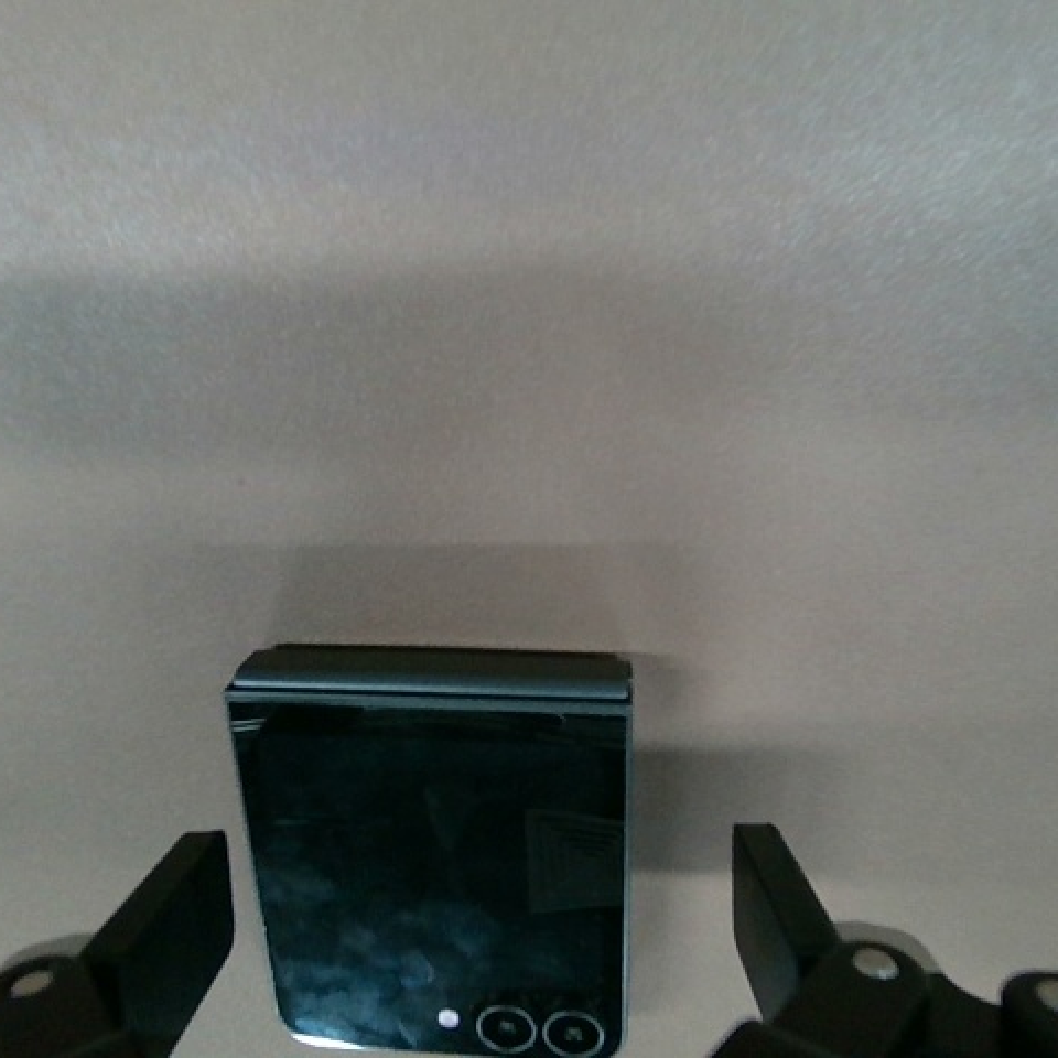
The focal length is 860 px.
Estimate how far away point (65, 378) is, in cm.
15.1
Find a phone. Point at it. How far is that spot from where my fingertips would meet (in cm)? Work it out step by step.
Where the fingertips would meet: at (482, 842), depth ≈ 16.4 cm
Phone: at (437, 794), depth ≈ 14.8 cm
Ahead = object depth - fingertip depth = 14.8 - 16.4 = -1.6 cm
Right of the fingertips ≈ -0.7 cm
Down from the fingertips ≈ -1.4 cm
Distance = sqrt(ahead^2 + right^2 + down^2) = sqrt((-1.6)^2 + (-0.7)^2 + (-1.4)^2) = 2.2 cm
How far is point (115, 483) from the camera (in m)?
0.156
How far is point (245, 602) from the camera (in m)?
0.161
